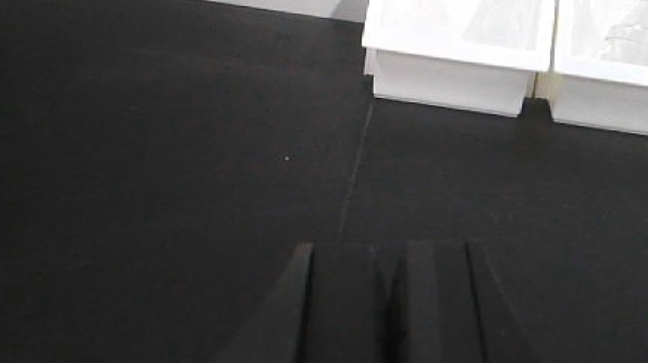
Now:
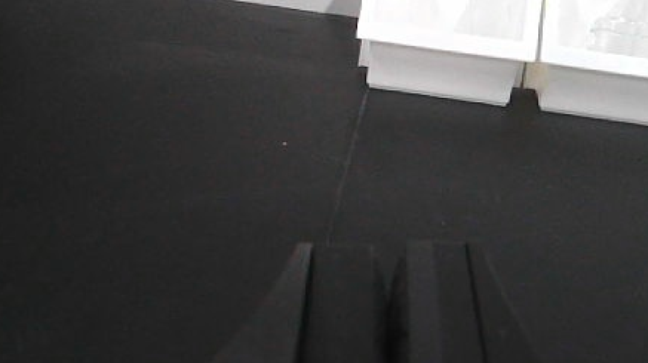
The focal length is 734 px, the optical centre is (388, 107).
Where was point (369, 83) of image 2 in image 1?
[376, 93]
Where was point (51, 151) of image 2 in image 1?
[41, 167]
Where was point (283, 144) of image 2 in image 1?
[285, 158]
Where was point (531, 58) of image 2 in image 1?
[544, 68]
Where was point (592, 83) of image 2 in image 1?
[607, 94]
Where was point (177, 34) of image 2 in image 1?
[176, 41]
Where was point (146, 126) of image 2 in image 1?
[141, 139]
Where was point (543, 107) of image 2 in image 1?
[556, 119]
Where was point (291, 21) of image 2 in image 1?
[294, 27]
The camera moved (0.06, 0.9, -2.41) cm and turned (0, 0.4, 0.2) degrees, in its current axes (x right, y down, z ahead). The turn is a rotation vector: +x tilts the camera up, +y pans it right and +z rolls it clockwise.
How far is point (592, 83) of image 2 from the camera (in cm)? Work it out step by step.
Same point in image 1: (607, 94)
Lens distortion: small
Corrected for the turn = (607, 94) rotated by (0, -0.4, -0.2) degrees = (601, 93)
Disparity in y = 93 - 83 = 10 px
Pixels from centre = 93 - 107 = -14 px
Depth = (focal length * move down - pixels from centre * move ahead) / disparity = (734 * 0.9 - (-14) * (-2.41)) / 10 = (660.6 - 33.74) / 10 = 626.86 / 10 = 62.7 cm
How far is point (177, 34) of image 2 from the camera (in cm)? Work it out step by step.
Same point in image 1: (176, 41)
Lens distortion: small
Corrected for the turn = (176, 41) rotated by (0, -0.4, -0.2) degrees = (170, 42)
Disparity in y = 42 - 34 = 8 px, too small to triangulate
Depth by eye ~ 72.0 cm
